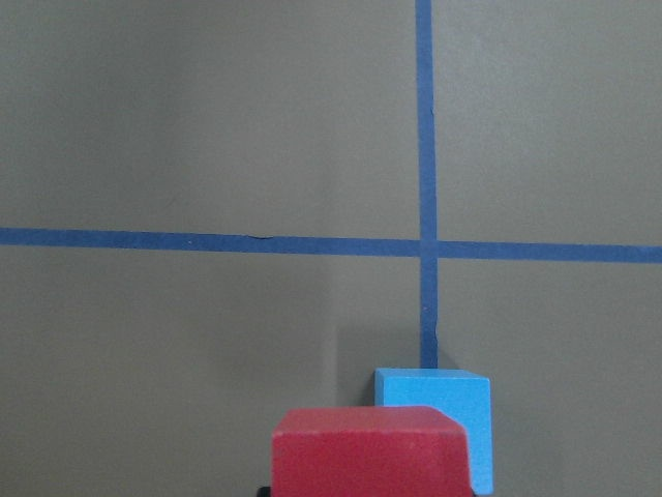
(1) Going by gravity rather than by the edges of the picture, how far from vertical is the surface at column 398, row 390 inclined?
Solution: 66°
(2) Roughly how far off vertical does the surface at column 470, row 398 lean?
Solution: 86°
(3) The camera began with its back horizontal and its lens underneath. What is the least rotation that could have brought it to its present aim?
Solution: 8°
